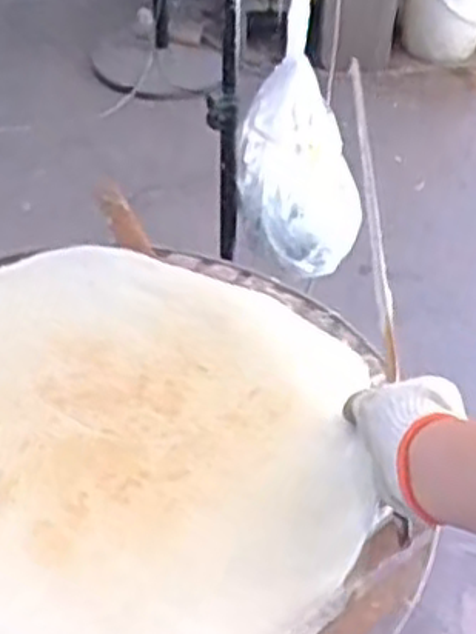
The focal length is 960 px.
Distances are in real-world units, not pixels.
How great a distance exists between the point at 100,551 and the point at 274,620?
4.84 inches

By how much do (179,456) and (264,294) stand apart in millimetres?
185

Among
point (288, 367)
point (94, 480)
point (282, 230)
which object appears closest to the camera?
point (94, 480)

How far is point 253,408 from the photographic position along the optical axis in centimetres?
72.3

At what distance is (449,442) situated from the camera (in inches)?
21.17

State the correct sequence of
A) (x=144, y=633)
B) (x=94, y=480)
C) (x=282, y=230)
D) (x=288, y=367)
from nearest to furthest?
1. (x=144, y=633)
2. (x=94, y=480)
3. (x=288, y=367)
4. (x=282, y=230)

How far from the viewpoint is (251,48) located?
2.829 metres

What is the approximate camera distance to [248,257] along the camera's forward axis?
3.557 ft

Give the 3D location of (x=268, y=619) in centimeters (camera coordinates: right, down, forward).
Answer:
(1.9, 19.2, 59.7)

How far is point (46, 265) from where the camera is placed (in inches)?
31.88

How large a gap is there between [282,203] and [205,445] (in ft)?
1.180

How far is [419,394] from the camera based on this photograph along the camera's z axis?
61.4 centimetres

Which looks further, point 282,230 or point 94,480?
point 282,230

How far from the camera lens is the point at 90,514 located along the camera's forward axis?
0.649m

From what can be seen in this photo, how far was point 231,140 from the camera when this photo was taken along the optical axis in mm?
1015

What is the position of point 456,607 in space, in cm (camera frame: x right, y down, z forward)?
(35.4, 47.1, 150.4)

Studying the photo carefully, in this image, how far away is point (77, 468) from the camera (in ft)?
2.223

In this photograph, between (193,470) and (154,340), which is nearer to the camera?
(193,470)

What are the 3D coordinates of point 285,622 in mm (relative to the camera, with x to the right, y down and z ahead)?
(30, 195, 598)

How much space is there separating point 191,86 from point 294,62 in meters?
1.869

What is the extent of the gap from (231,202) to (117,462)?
0.459 m

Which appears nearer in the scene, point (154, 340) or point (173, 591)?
point (173, 591)

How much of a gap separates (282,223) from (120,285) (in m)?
0.244
